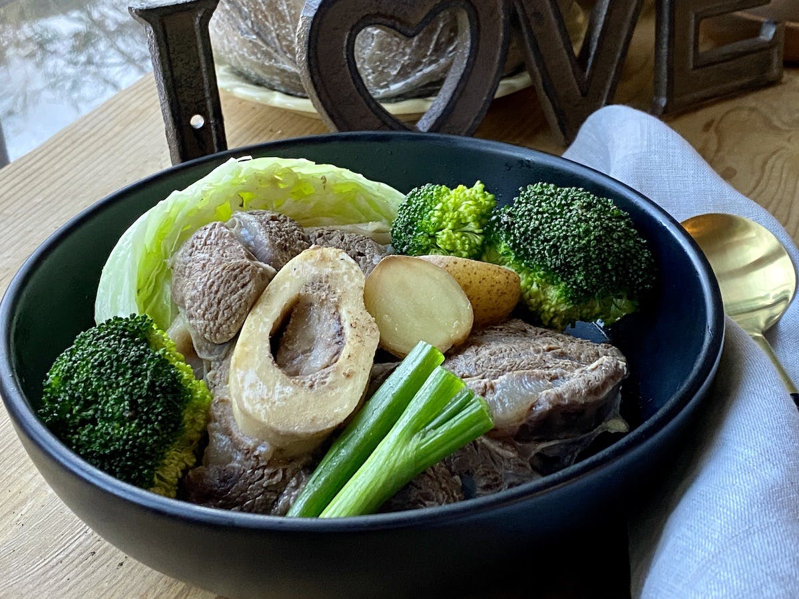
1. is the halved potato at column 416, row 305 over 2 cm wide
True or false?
True
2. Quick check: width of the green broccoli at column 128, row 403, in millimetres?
Close to 52 mm.
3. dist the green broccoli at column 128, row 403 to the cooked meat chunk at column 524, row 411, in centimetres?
Roughly 11.9 cm in a straight line.
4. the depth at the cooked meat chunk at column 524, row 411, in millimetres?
The camera is 383 mm from the cooked meat chunk at column 524, row 411.
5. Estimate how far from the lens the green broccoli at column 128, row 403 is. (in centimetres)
38.5 cm from the camera.
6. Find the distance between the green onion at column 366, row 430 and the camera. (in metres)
Its depth is about 0.375 m.
